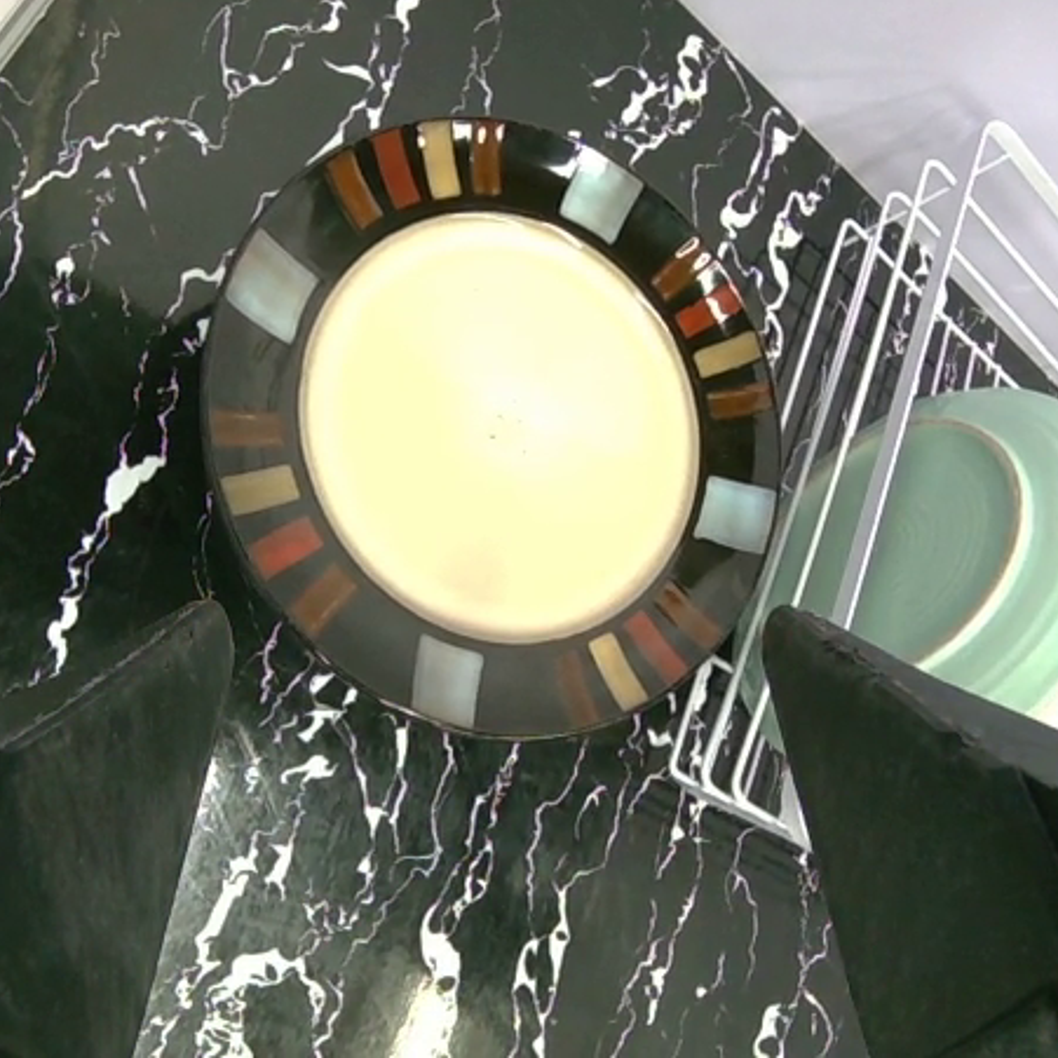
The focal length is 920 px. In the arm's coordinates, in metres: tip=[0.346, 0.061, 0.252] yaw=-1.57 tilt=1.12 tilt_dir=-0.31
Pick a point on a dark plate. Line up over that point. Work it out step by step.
Dark plate: at (571, 683)
Going straight down, the gripper lands at: (174, 634)
Error right in the picture: about 0.112 m
Error up in the picture: about -0.016 m
Picture right, in the arm's axes = (cos(yaw), sin(yaw)) = (cos(-1.57), sin(-1.57)) = (0.001, -1.000)
Picture up, in the arm's axes = (-sin(yaw), cos(yaw)) = (1.000, 0.001)
Move = error right * picture right + error up * picture up = 0.112 * (0.001, -1.000) + (-0.016) * (1.000, 0.001) = (-0.016, -0.112) m
Goal = tip + move = (0.346, 0.061) + (-0.016, -0.112) = (0.330, -0.051) m
Distance to move = sqrt((-0.016)^2 + (-0.112)^2) = 0.113 m
Lined up before the move (within 0.02 m)? 0.113 >= 0.02, so no
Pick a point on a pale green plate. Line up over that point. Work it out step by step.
Pale green plate: at (1014, 564)
Going straight down, the gripper lands at: (174, 634)
Error right in the picture: about 0.288 m
Error up in the picture: about 0.032 m
Picture right, in the arm's axes = (cos(yaw), sin(yaw)) = (cos(-1.57), sin(-1.57)) = (0.001, -1.000)
Picture up, in the arm's axes = (-sin(yaw), cos(yaw)) = (1.000, 0.001)
Move = error right * picture right + error up * picture up = 0.288 * (0.001, -1.000) + 0.032 * (1.000, 0.001) = (0.032, -0.288) m
Goal = tip + move = (0.346, 0.061) + (0.032, -0.288) = (0.378, -0.227) m
Distance to move = sqrt(0.032^2 + (-0.288)^2) = 0.290 m
Lined up before the move (within 0.02 m)? 0.290 >= 0.02, so no
